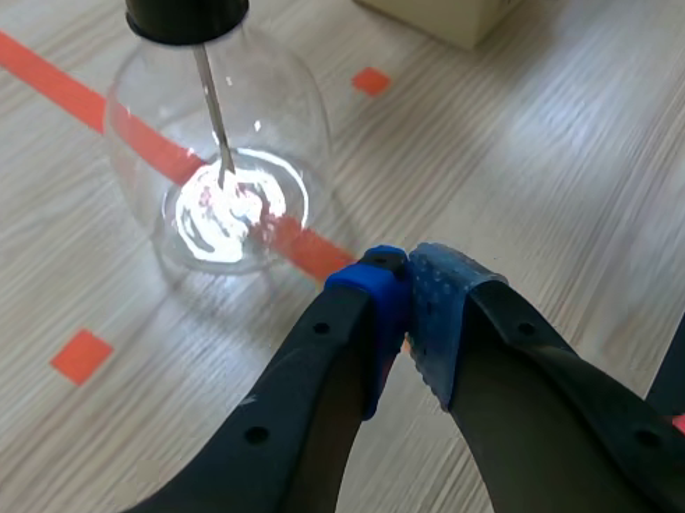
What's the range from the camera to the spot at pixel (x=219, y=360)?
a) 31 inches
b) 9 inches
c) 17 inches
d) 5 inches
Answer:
b)
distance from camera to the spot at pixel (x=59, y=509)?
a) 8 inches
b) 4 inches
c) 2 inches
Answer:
a)
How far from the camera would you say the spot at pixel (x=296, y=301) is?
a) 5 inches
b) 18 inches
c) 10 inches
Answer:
c)
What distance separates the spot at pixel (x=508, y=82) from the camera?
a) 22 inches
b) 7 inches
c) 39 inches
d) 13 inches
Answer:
d)
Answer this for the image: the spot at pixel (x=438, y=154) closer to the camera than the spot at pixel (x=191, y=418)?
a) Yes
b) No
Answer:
b)
